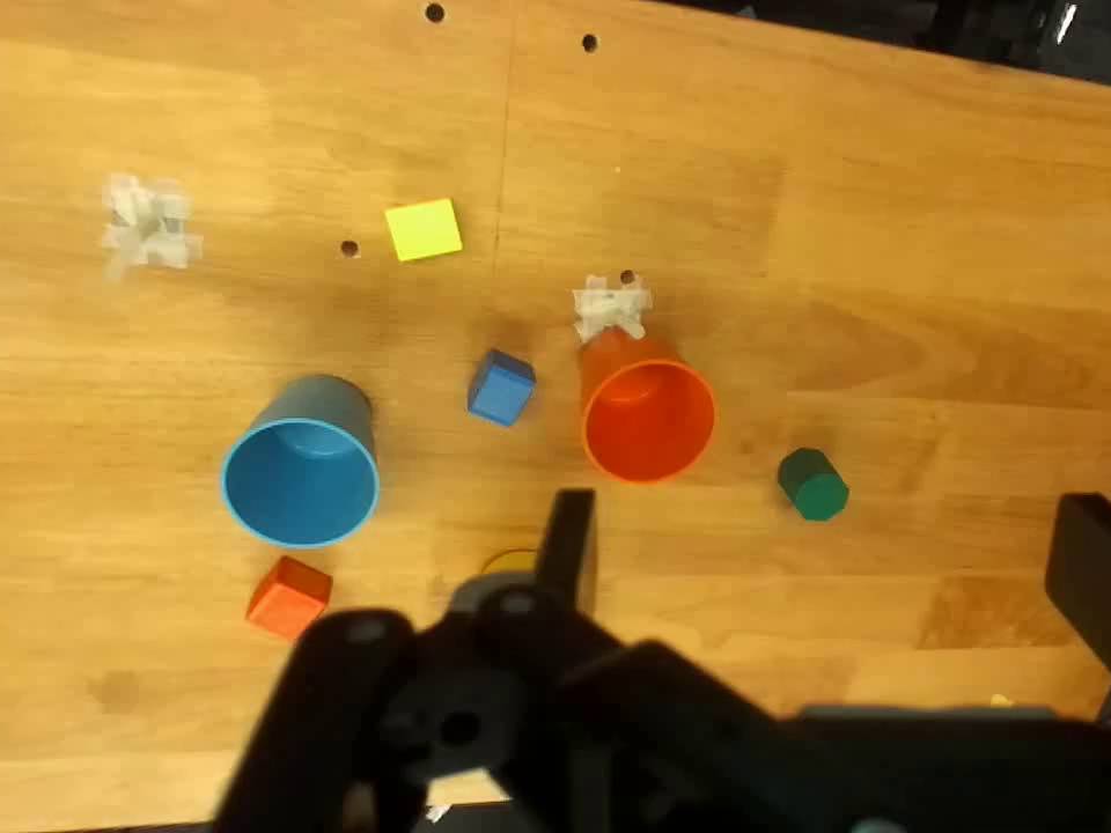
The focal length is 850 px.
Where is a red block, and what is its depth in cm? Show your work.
Pixel: (289, 599)
Edges: (274, 632), (306, 565)
Size in pixels = √((306 - 274)² + (632 - 565)²) = 74 px
Real size ≈ 4.5 cm
Distance from the camera = focal length × real size / size in pixels = 850 × 4.5 / 74 = 51.7 cm
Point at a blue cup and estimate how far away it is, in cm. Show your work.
Pixel: (300, 476)
Edges: (222, 471), (374, 454)
Size in pixels = √((374 - 222)² + (471 - 454)²) = 153 px
Real size ≈ 8.4 cm
Distance from the camera = focal length × real size / size in pixels = 850 × 8.4 / 153 = 46.7 cm
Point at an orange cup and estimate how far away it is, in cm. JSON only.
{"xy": [644, 395], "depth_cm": 55.2}
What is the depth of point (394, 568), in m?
0.575
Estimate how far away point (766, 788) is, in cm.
7.4
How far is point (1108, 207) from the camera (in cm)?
56.6
